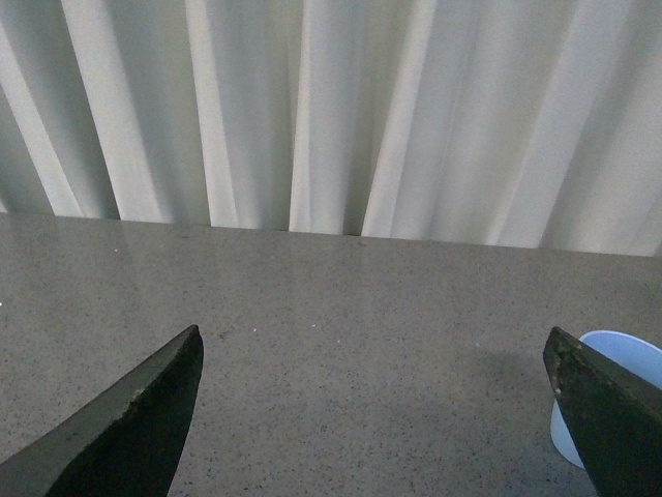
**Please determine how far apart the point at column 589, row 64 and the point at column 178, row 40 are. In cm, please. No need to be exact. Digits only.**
53

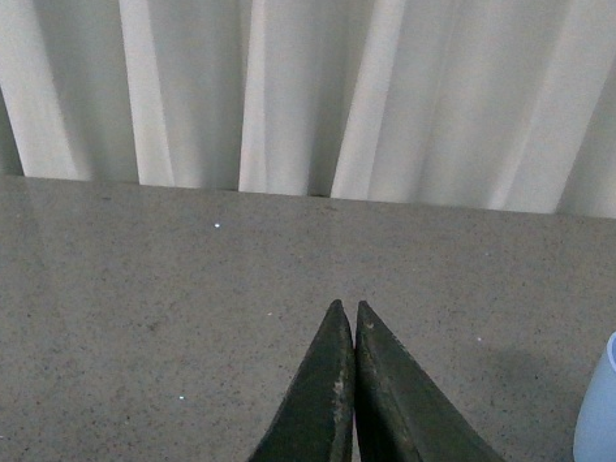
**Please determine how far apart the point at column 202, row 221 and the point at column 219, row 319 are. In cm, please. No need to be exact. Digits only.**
17

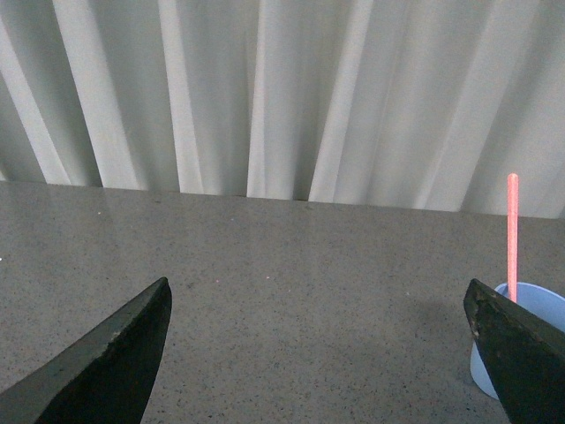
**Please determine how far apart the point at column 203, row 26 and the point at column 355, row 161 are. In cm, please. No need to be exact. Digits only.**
32

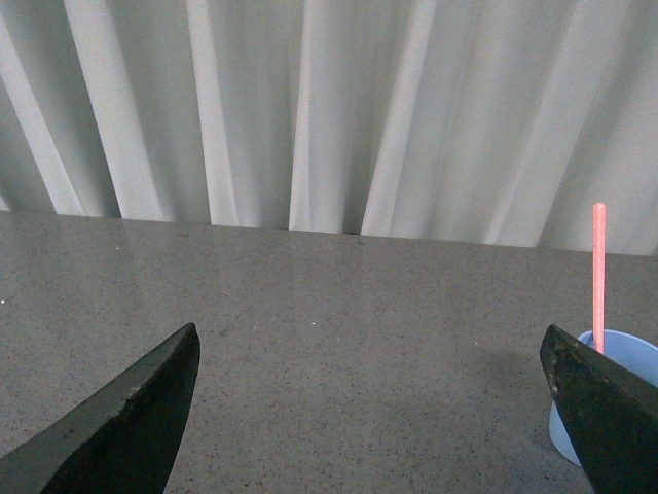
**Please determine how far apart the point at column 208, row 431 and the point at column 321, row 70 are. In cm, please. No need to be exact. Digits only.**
43

